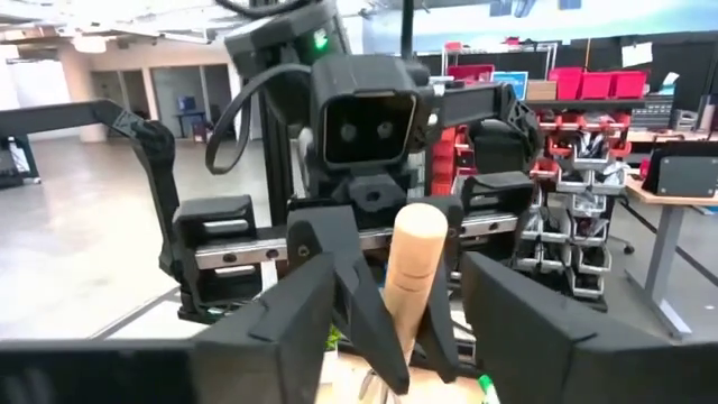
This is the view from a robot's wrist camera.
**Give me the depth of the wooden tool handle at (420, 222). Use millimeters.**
~113 mm

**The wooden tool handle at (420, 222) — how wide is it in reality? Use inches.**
~0.6 in

